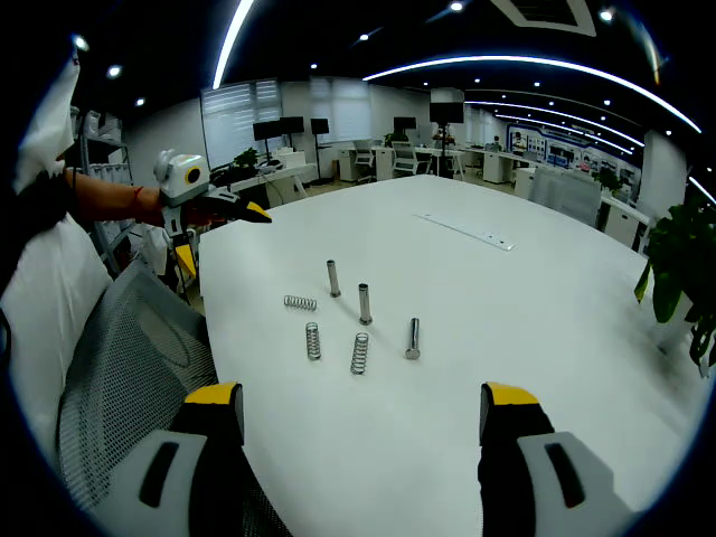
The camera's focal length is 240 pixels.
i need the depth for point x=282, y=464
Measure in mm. That's 157 millimetres.
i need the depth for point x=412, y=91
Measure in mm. That's 4992 millimetres.
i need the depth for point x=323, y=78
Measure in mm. That's 3776 millimetres.
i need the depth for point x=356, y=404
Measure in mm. That's 214 millimetres.
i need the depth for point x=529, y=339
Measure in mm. That's 253 millimetres.
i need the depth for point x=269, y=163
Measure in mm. That's 2109 millimetres.
